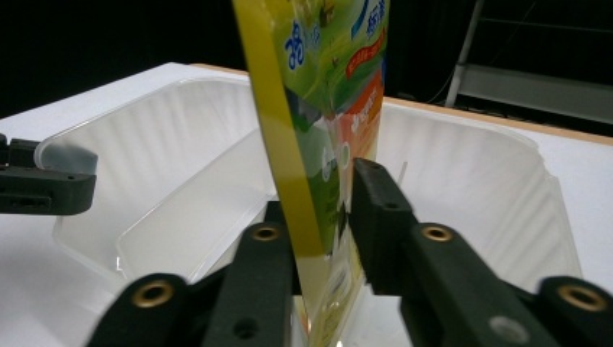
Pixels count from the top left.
Does this frame include the bin?
yep
Give me the depth of the point at (x=561, y=97).
around 1369 millimeters
For this image, determine the depth of the point at (x=32, y=198).
around 153 millimeters
